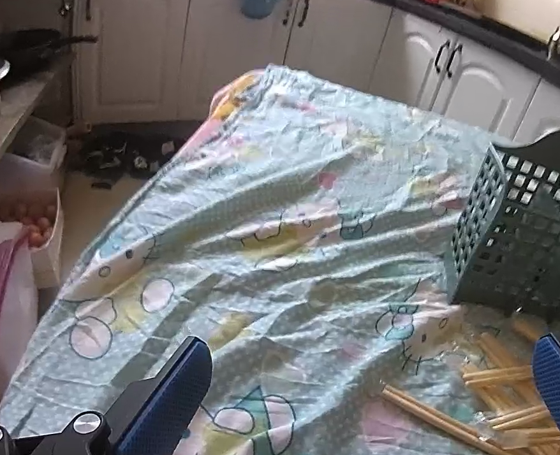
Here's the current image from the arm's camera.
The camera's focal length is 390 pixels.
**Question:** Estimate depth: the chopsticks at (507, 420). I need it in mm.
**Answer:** Somewhere near 203 mm.

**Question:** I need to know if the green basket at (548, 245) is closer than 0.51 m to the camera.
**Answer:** Yes

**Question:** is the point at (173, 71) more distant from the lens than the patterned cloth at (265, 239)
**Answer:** Yes

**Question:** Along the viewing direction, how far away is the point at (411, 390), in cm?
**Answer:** Estimated at 23.3 cm.

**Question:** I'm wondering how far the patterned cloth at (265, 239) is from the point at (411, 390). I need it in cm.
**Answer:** 17.0 cm

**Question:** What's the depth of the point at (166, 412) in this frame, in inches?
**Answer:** Its depth is about 3.5 in.

